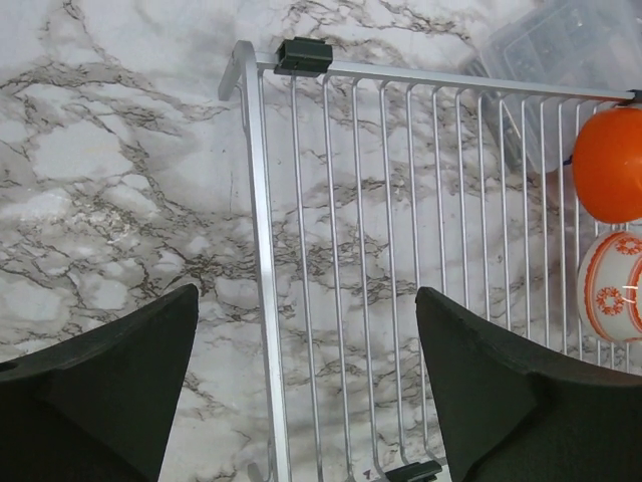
The gap between the jaw tips and the glossy orange round bowl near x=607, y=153 is about 13.5 in.
From the end effector fingertips to the dish rack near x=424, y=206 it is 9.8 in.
